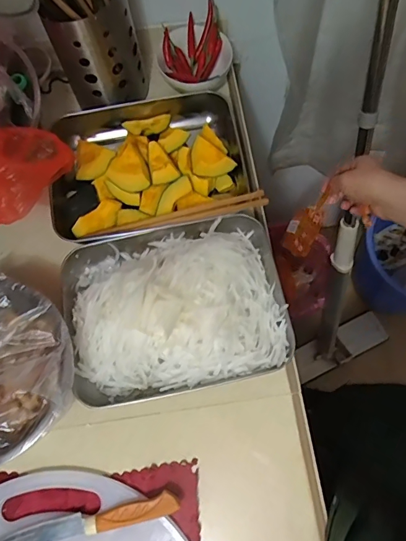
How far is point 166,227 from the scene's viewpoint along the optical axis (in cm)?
52.1

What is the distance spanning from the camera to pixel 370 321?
132.1 cm

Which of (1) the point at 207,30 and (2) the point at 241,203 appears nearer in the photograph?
(2) the point at 241,203

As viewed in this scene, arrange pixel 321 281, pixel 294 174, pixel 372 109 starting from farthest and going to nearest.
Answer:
pixel 321 281 → pixel 294 174 → pixel 372 109

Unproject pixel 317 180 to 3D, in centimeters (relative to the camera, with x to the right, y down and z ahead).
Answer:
(28.5, -22.5, 103.5)

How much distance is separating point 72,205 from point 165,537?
1.368 ft

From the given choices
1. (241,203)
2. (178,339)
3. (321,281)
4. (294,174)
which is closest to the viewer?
(178,339)

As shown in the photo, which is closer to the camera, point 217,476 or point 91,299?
point 91,299

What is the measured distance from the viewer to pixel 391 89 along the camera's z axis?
856 mm

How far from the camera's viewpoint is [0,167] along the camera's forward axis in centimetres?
41.3

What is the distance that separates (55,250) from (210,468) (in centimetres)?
42.6

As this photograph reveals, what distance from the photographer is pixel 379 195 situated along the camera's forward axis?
1.606ft

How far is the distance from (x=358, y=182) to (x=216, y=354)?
10.70 inches

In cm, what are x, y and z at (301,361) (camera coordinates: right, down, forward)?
(32.0, 29.6, 134.5)

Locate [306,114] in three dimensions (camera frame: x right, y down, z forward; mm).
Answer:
(212, -318, 847)

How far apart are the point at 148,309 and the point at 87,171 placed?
24.3 centimetres

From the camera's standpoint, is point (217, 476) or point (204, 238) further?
point (217, 476)

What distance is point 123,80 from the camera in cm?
58.1

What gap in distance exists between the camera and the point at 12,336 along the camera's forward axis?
17.30 inches

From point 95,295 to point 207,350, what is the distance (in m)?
0.15

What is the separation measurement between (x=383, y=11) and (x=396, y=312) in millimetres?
1030

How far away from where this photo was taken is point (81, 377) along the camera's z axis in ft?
1.56

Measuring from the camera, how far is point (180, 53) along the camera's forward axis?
619mm
